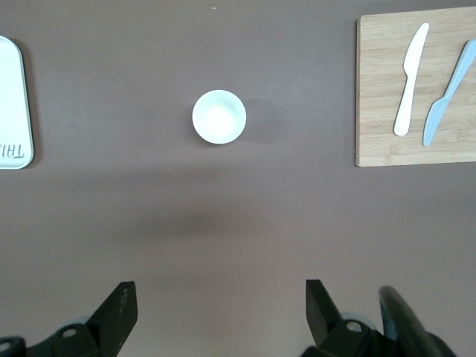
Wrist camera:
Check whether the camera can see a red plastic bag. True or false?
False
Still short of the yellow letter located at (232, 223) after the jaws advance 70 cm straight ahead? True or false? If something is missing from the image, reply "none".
none
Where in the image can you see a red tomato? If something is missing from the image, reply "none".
none
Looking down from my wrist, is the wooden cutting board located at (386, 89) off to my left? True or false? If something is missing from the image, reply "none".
False
